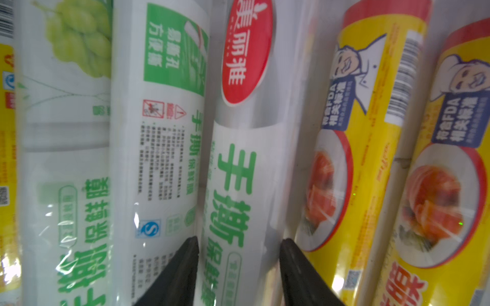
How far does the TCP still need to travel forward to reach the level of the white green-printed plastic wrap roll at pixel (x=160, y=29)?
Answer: 0.028m.
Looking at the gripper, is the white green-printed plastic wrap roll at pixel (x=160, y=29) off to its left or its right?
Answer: Left.
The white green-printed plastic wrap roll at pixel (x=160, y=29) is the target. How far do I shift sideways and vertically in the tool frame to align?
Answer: Left: 0.036m; up: 0.099m.
